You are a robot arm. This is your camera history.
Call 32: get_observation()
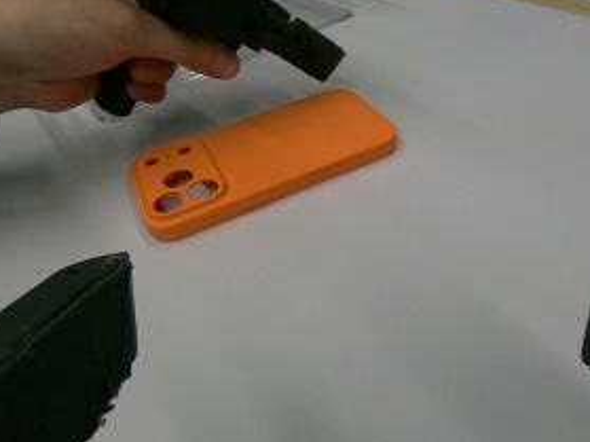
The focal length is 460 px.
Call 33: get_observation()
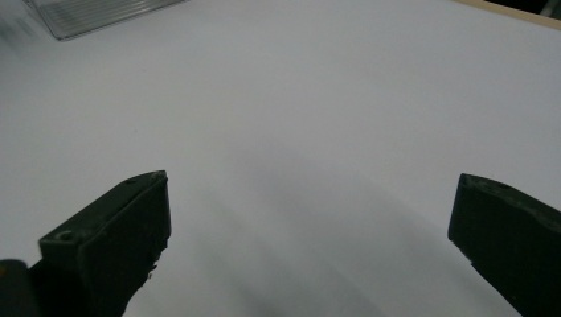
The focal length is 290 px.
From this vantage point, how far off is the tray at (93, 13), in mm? 306
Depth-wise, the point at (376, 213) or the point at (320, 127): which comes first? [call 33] point at (376, 213)
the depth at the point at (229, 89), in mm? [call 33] 223
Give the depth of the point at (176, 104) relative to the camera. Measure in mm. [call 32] 354
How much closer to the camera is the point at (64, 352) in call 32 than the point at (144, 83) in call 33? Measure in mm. 163
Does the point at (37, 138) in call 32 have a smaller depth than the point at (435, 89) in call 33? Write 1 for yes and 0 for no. 0
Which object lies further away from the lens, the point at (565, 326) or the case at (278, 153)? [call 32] case at (278, 153)
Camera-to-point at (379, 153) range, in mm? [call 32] 267
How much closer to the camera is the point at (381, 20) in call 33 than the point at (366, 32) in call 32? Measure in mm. 105
